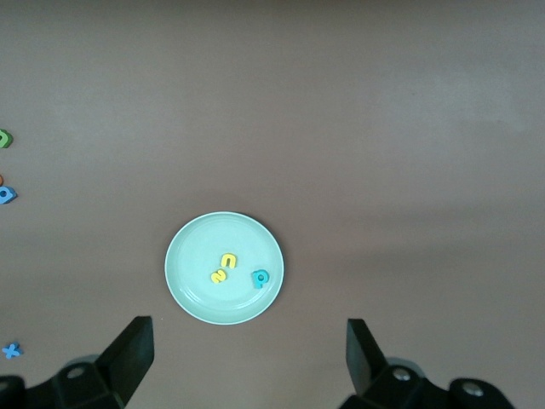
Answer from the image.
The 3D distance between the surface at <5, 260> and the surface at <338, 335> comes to 23.6 in.
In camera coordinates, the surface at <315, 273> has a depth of 22.9 in.
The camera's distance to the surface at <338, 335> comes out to 23.7 in.
